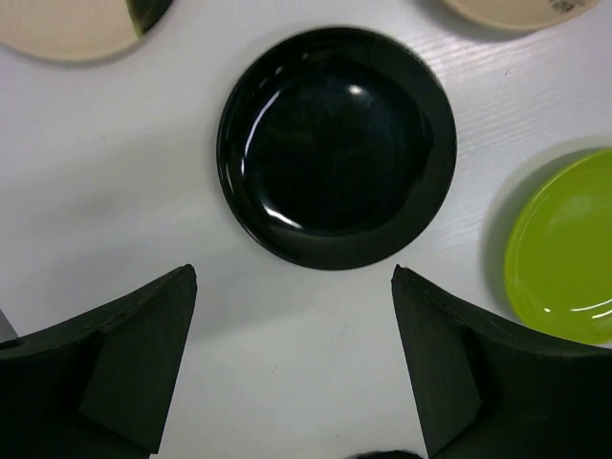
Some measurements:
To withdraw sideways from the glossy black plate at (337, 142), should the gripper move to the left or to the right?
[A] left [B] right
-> A
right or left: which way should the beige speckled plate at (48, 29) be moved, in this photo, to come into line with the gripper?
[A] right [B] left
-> A
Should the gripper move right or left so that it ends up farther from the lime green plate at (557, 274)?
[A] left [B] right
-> A
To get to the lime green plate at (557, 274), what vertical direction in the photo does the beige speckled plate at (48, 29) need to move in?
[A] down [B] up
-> A
